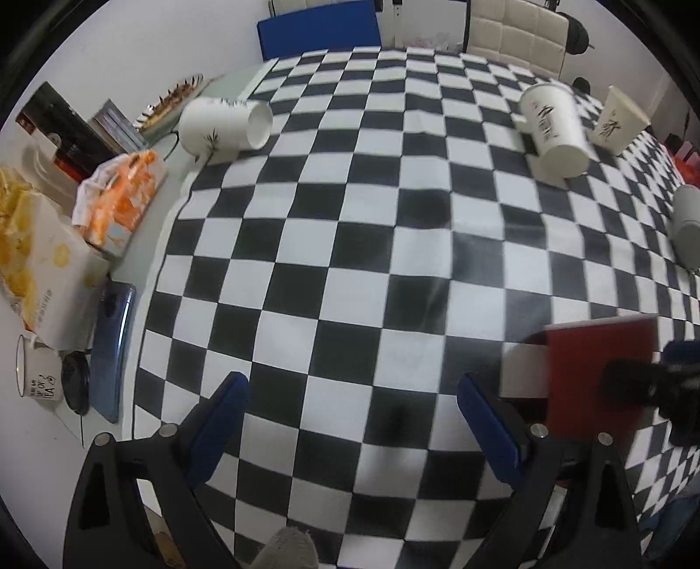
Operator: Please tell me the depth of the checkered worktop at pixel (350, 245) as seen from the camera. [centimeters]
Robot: 20.1 cm.
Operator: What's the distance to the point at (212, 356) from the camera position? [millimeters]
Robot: 191 mm.
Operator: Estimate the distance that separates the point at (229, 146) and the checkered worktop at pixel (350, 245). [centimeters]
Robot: 17.8 cm.
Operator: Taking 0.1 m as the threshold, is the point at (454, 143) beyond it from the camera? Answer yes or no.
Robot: Yes.
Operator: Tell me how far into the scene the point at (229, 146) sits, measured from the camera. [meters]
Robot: 0.230 m.
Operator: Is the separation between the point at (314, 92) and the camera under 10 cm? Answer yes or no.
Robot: No.
